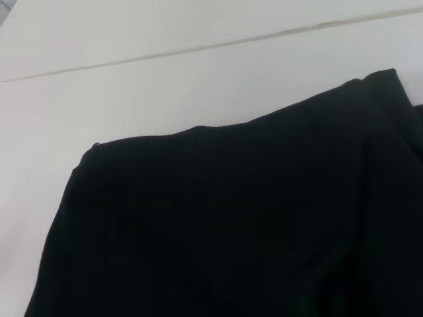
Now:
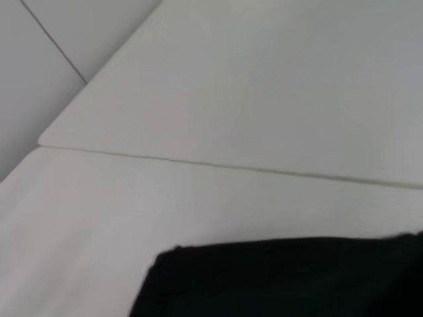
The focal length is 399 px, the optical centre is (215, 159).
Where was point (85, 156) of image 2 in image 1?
[21, 84]
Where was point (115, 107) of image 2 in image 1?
[45, 24]
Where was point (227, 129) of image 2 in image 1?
[177, 11]
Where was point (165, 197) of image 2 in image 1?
[119, 102]
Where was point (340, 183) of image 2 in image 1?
[320, 33]
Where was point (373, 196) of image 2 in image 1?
[362, 35]
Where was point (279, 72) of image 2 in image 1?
out of view
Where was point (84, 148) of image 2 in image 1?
[19, 76]
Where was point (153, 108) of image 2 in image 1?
[87, 13]
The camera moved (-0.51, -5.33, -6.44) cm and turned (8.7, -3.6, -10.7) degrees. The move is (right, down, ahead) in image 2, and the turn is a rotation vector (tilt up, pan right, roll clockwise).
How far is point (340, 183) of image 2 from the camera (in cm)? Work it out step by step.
In image 1: (320, 33)
Lens distortion: small
Without the rotation = (320, 33) rotated by (-8.7, 3.6, 10.7) degrees = (359, 118)
Disparity in y = 118 - 183 = -65 px
Pixels from centre = 118 - 159 = -41 px
Depth = (focal length × move down - pixels from centre × move ahead) / disparity = (399 × (-5.33) - (-41) × (-6.44)) / (-65) = (-2126.67 - 264.04) / (-65) = -2390.71 / (-65) = 36.8 cm
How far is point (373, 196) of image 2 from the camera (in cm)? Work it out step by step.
In image 1: (362, 35)
Lens distortion: small
Without the rotation = (362, 35) rotated by (-8.7, 3.6, 10.7) degrees = (401, 127)
Disparity in y = 127 - 196 = -69 px
Pixels from centre = 127 - 159 = -32 px
Depth = (focal length × move down - pixels from centre × move ahead) / disparity = (399 × (-5.33) - (-32) × (-6.44)) / (-69) = (-2126.67 - 206.08) / (-69) = -2332.75 / (-69) = 33.8 cm
